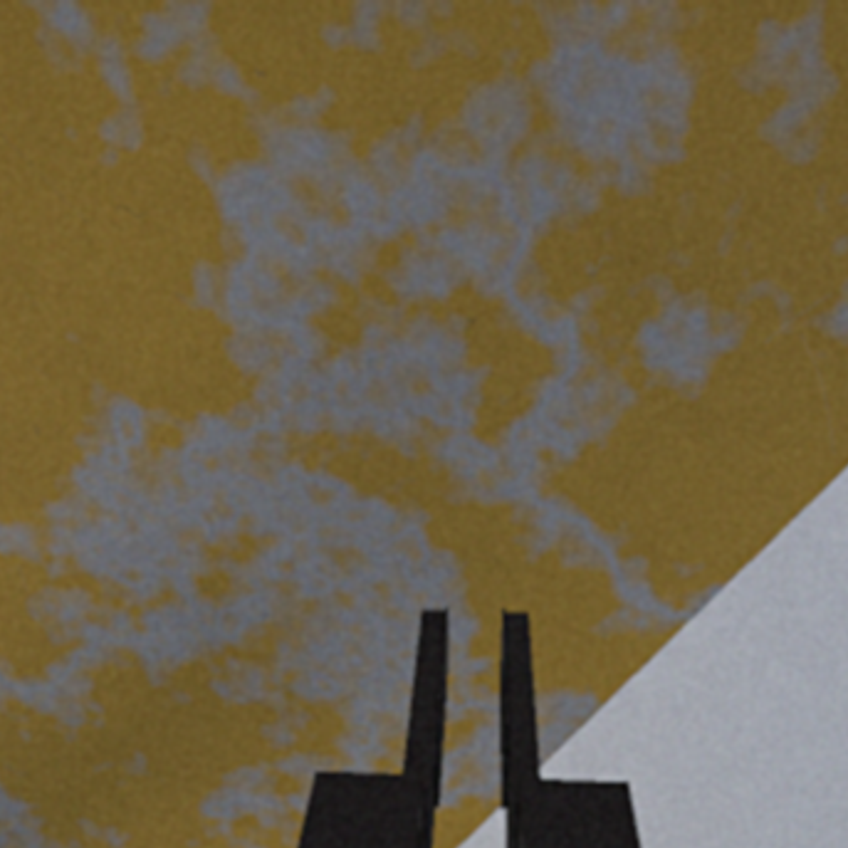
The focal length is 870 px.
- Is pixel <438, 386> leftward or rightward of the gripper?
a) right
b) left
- b)
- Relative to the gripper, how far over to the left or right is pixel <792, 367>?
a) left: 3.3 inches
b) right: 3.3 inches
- b)
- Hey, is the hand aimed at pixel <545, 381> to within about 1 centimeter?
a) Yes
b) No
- b)
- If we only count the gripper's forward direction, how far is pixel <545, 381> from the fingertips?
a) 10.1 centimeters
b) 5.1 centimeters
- a)
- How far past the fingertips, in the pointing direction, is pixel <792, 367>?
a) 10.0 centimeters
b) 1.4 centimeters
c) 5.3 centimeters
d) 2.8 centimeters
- a)
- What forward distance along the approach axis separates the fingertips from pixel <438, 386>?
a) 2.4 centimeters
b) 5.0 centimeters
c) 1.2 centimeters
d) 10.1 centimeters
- d)
